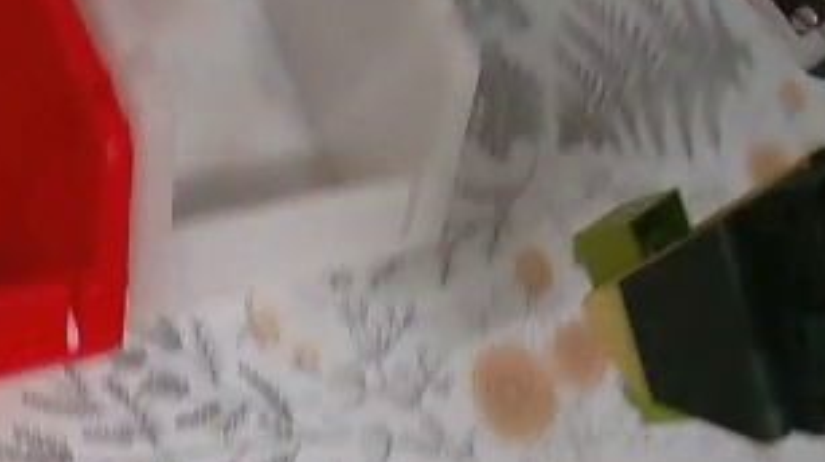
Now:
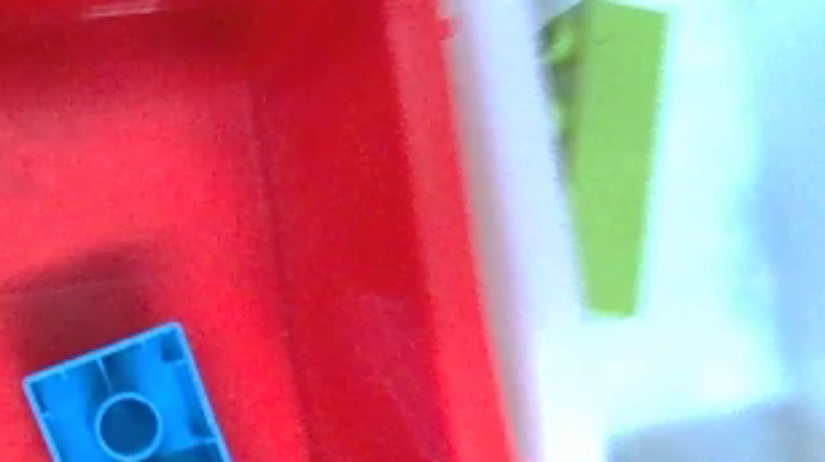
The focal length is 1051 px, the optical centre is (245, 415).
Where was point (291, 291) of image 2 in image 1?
out of view
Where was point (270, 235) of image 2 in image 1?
out of view
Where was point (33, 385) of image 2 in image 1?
out of view
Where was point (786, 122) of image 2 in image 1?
out of view
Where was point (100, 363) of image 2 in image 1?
out of view
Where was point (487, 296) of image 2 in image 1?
out of view
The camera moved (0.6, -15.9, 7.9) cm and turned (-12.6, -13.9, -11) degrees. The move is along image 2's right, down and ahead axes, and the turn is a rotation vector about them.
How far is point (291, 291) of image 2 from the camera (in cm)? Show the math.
In image 1: out of view, so can't triangulate
Estimated depth ≈ 22.1 cm
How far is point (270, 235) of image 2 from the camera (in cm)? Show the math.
In image 1: out of view, so can't triangulate
Estimated depth ≈ 22.5 cm
